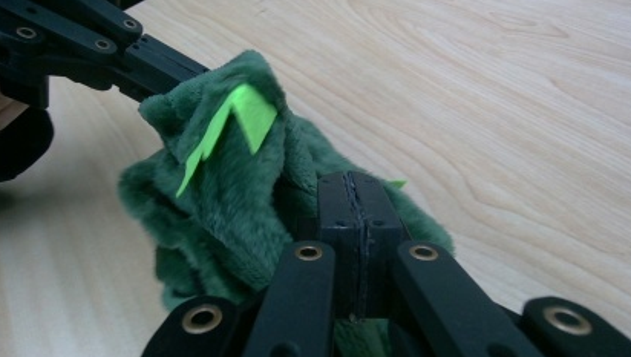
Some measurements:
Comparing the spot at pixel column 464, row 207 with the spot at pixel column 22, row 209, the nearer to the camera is the spot at pixel column 464, row 207.
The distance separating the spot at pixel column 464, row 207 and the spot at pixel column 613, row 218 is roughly three inches.
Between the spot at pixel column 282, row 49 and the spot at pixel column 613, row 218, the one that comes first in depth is the spot at pixel column 613, row 218.
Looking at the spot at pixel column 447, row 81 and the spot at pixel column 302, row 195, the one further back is the spot at pixel column 447, row 81.
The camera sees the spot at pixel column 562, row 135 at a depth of eight inches.
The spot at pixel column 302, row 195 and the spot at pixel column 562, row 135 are seven inches apart.
